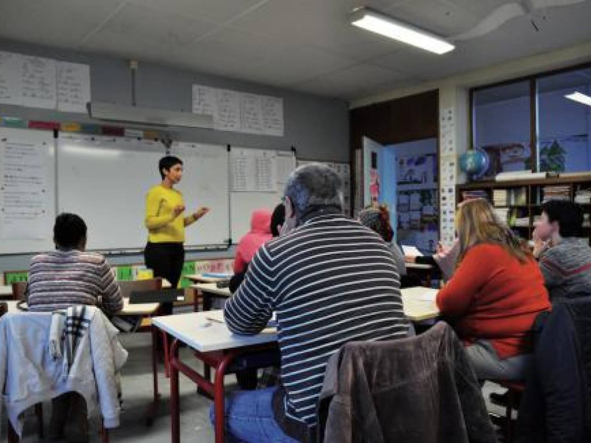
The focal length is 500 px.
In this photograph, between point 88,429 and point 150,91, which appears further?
point 150,91

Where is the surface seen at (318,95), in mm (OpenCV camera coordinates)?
(326, -1762, 6933)

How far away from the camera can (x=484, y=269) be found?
2011mm

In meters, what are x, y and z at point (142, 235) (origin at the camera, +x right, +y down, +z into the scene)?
(-1.68, 0.15, 5.45)

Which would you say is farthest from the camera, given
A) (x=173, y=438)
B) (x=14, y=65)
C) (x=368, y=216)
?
(x=14, y=65)

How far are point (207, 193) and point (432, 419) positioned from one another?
4.95 m

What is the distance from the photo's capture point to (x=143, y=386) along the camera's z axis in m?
3.33

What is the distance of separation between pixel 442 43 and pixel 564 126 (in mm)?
3554

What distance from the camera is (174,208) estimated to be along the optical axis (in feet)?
14.3

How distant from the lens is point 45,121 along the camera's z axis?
4.91 m

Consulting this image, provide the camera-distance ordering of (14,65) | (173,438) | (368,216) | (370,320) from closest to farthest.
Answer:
(370,320), (173,438), (368,216), (14,65)

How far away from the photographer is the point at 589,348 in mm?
1833

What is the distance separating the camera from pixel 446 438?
50.4 inches

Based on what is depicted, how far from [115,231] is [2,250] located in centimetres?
105

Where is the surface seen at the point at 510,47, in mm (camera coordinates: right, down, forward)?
(2190, -1777, 5056)

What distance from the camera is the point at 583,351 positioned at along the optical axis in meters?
1.82

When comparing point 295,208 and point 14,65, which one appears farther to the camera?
point 14,65

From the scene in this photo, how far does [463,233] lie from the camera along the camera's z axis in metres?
2.19

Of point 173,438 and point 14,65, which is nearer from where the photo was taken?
point 173,438

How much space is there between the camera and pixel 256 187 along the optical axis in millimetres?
6326

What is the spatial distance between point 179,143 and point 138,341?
2.32 metres

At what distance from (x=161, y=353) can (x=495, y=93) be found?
17.4 feet

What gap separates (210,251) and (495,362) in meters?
4.34
